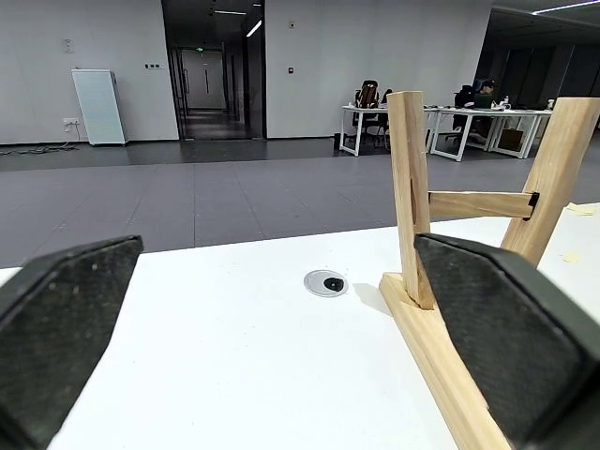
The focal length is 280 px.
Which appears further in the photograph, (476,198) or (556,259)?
(556,259)

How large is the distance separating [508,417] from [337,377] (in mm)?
233

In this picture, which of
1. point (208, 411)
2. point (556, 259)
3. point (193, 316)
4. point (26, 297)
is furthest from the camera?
point (556, 259)

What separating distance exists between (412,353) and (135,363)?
277mm

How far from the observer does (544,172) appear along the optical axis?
0.29m

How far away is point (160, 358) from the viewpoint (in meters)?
0.28

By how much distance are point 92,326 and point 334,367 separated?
24.9cm

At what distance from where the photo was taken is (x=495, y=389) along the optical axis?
0.06 m

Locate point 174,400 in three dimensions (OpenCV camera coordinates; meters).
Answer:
(-0.103, 0.142, 0.243)

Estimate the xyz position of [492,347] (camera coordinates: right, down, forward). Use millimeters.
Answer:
(44, 25, 64)

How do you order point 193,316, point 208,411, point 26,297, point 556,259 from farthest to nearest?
point 556,259 → point 193,316 → point 208,411 → point 26,297

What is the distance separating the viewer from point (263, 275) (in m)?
0.42

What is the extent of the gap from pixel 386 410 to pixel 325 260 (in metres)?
0.25

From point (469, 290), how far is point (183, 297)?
0.36 m

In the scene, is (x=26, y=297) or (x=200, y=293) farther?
(x=200, y=293)

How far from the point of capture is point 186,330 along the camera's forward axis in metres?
0.32

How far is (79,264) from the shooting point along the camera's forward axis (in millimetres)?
68

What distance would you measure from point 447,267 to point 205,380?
0.26 meters

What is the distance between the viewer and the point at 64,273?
0.06m

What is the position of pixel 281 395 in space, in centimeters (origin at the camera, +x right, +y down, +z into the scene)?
(-1.2, 14.2, 25.1)

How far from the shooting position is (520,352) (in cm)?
5.5

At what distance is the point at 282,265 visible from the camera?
1.457 ft

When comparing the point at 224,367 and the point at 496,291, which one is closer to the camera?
the point at 496,291
